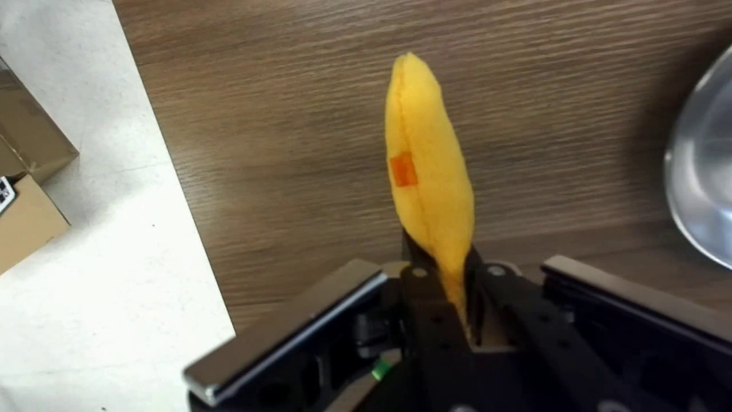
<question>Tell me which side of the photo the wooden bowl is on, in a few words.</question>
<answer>Right side, but it's shiny metal.</answer>
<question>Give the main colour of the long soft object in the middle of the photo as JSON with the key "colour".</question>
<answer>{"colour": "yellow"}</answer>
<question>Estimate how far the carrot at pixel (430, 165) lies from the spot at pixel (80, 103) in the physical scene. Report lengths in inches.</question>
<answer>Approximately 45.1 inches</answer>
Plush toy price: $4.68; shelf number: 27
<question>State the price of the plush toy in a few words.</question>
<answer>$4.68</answer>
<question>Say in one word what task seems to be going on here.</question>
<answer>Grasping</answer>
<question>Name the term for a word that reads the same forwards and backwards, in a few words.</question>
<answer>A palindrome</answer>
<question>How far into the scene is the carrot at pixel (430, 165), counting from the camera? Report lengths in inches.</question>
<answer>Approximately 5.8 inches</answer>
